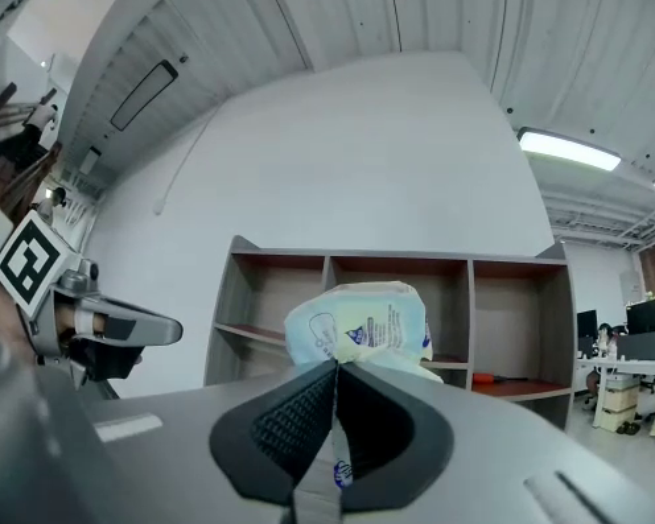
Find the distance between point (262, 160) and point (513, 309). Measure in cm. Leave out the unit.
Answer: 111.0
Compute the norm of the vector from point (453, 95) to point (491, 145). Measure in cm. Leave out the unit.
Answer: 38.1
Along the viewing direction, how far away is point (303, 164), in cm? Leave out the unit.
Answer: 77.3
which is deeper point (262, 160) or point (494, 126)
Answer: point (262, 160)
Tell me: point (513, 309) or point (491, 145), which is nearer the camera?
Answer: point (513, 309)
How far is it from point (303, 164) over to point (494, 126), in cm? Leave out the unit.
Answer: 81.4
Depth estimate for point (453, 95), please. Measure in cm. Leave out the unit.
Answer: 67.2
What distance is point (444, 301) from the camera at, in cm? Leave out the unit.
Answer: 45.3
